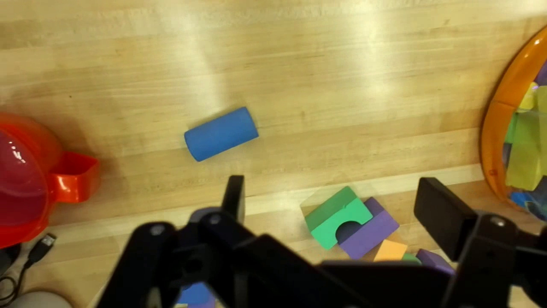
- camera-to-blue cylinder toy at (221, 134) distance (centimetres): 33.9
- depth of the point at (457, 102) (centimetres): 40.5
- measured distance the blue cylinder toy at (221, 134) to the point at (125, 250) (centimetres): 24.9
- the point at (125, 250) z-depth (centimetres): 9.6
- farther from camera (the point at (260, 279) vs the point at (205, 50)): point at (205, 50)
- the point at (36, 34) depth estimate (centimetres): 32.7
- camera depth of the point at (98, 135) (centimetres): 36.4
